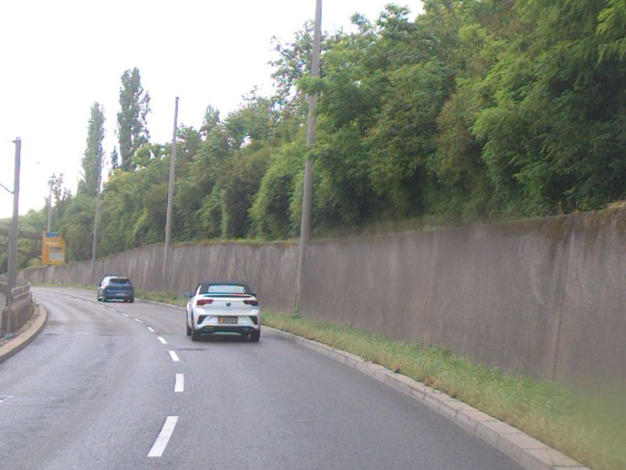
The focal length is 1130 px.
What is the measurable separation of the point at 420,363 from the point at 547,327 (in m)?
2.97

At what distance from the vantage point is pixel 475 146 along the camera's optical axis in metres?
23.9

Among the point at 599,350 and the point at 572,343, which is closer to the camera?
the point at 599,350

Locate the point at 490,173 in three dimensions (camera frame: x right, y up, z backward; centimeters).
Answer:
(366, 119, -2334)

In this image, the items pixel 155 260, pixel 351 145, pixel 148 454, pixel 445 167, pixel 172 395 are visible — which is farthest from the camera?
pixel 155 260

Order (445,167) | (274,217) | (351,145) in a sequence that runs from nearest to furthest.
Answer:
(445,167) → (351,145) → (274,217)

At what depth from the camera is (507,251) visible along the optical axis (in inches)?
680

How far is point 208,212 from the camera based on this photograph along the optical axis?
206ft

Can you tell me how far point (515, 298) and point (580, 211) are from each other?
5.47 ft

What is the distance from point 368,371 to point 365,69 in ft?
53.2

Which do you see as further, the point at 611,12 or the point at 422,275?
the point at 422,275

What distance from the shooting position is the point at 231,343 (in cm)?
2799

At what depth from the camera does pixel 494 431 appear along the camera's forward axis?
1126 centimetres

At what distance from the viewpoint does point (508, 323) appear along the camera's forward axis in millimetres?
16714

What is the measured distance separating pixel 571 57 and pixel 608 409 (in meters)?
7.42

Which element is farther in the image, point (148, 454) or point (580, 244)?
point (580, 244)

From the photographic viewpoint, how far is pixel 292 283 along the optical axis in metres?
39.0

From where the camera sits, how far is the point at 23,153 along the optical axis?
123 ft

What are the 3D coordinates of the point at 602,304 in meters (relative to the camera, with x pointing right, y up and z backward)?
(3.31, -0.75, -12.90)

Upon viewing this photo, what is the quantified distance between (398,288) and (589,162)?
8.23m

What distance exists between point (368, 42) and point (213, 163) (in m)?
35.7

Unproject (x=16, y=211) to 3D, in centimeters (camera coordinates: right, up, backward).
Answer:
(-970, 71, -3720)

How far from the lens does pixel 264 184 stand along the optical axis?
45.6 m
